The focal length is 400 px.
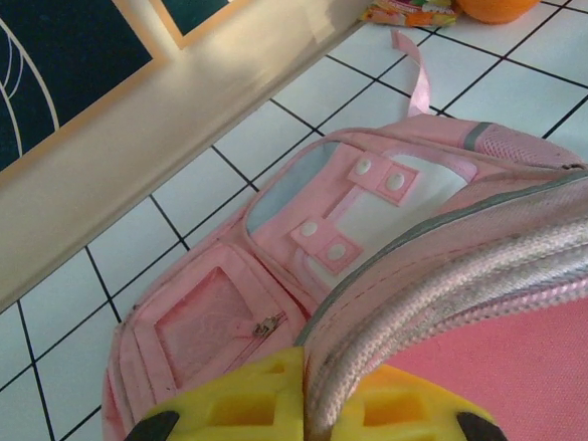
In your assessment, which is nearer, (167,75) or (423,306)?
(423,306)

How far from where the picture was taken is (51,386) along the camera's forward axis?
1.302 ft

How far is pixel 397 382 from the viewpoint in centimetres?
7.3

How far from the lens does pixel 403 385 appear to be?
7.2 centimetres

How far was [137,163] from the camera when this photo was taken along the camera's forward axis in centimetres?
50.8

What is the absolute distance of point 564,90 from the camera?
1.270ft

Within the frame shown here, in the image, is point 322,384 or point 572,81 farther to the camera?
point 572,81

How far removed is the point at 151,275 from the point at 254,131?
0.215m

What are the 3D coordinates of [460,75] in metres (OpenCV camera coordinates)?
(0.188, -0.163, 0.443)

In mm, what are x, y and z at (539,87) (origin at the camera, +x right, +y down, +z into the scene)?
(250, -135, 399)

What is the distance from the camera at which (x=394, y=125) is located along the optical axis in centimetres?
36.8

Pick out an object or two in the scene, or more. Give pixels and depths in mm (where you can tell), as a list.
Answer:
- backpack (364,203)
- loose pink strap (421,87): 448 mm

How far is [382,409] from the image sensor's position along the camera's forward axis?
0.232 ft

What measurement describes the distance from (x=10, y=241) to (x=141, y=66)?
25.6 centimetres

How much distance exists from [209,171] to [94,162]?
0.443 ft

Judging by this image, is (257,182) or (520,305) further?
(257,182)

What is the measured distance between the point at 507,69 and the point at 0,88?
20.48 inches

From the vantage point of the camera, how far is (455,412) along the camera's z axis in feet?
0.207
